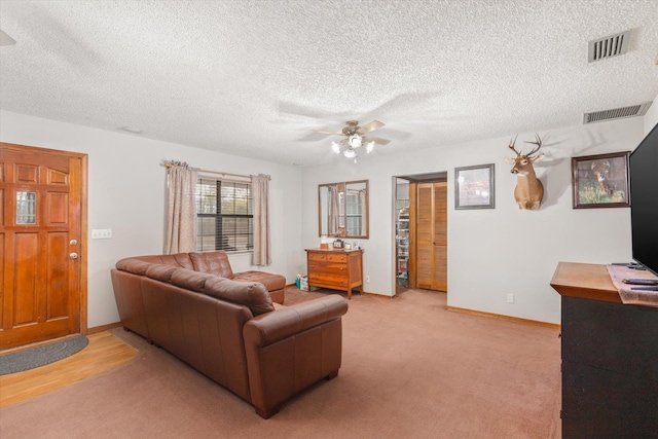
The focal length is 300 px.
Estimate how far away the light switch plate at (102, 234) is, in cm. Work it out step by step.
Edge pixels: (90, 234), (112, 233)
Actual span: about 27.5 cm
Apparent span = sqrt((112 - 90)^2 + (234 - 233)^2) = 22 px
Distance = focal length * actual span / apparent span = 300 * 27.5 / 22 = 375.0 cm
